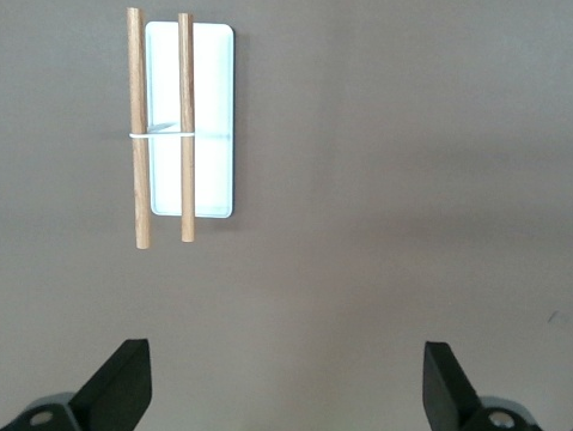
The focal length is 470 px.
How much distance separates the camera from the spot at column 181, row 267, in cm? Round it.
65 cm.

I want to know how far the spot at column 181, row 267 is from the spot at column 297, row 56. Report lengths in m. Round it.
0.32 m.

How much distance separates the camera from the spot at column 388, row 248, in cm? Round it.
62 cm.

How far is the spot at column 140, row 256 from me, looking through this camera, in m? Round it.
0.65 m.

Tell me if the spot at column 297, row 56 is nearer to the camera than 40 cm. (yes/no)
No.

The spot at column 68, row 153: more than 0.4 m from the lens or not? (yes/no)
Yes.

